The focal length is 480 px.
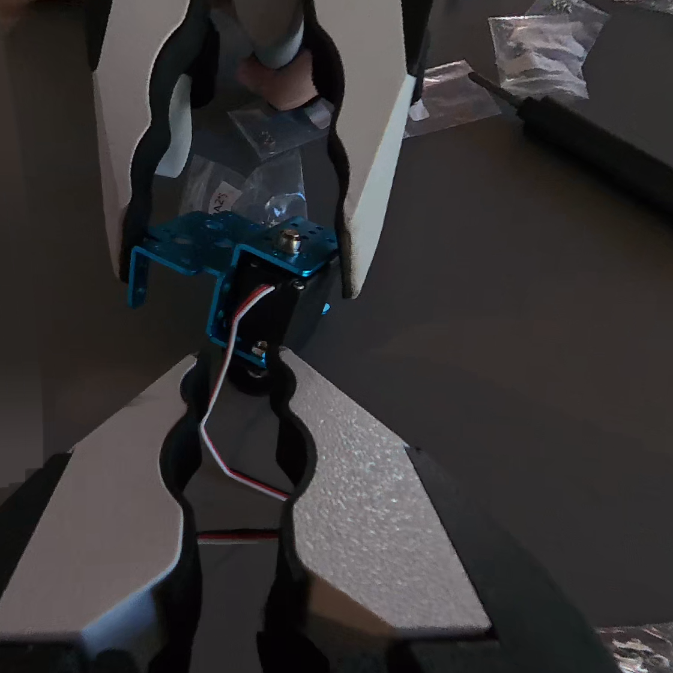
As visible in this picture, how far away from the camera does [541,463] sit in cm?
18.6

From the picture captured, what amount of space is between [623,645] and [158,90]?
0.225 m

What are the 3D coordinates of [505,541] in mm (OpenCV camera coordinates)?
(25, 33, 79)

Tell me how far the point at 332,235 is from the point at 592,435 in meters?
0.119

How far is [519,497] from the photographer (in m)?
0.178

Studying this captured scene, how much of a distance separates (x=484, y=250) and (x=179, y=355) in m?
0.139

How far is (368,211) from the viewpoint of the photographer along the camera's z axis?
0.159 m

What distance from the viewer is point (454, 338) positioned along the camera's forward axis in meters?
0.208

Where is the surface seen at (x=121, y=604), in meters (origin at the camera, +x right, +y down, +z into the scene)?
(-0.029, 0.037, 0.058)

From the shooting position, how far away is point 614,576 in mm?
169

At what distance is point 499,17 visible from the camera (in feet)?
1.020

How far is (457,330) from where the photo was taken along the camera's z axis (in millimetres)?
210

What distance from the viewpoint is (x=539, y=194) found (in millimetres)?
251

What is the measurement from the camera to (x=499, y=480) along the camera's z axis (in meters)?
0.180

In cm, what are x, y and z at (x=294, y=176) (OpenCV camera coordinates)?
(-2.2, -6.7, 22.3)
